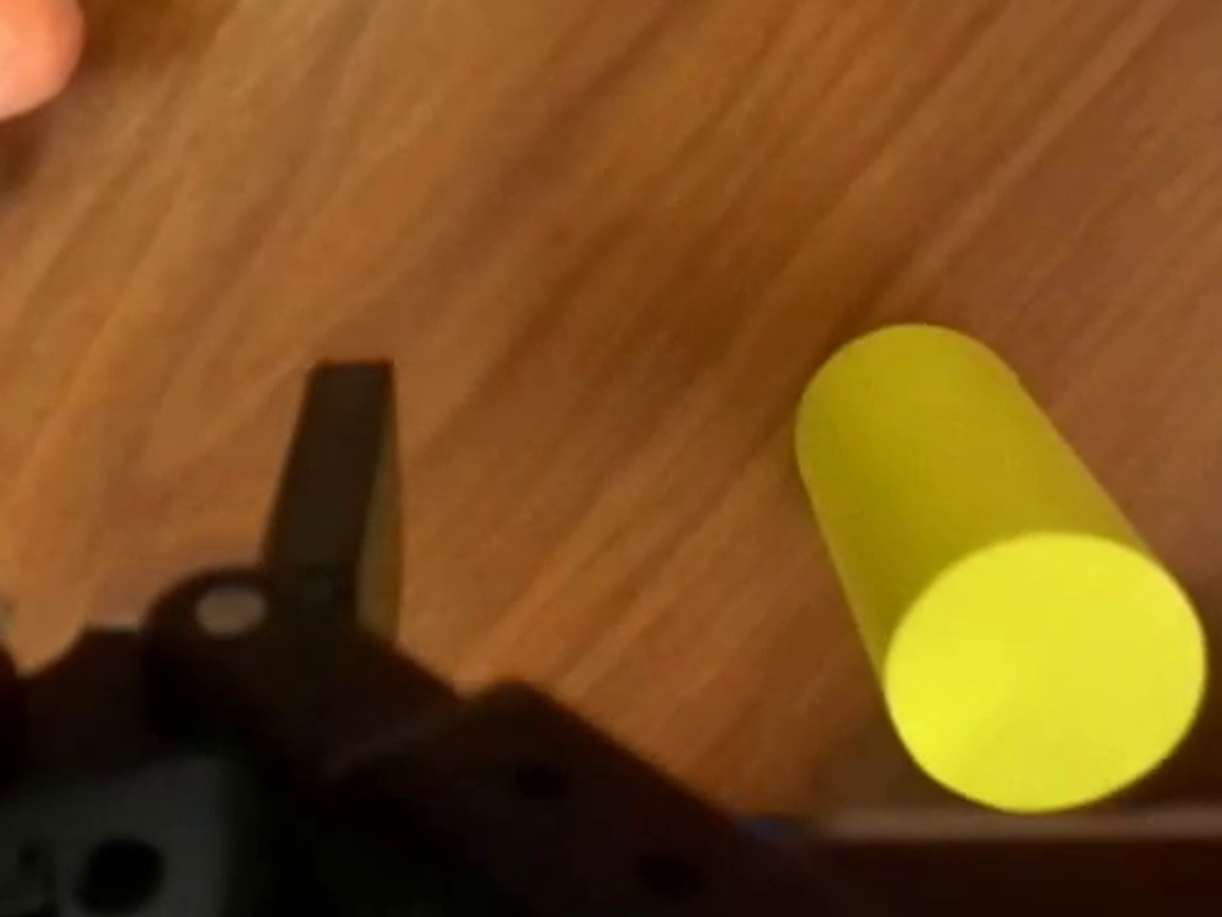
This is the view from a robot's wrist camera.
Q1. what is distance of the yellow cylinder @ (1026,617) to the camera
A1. 0.164 meters

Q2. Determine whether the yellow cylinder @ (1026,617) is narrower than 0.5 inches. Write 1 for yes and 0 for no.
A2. 0

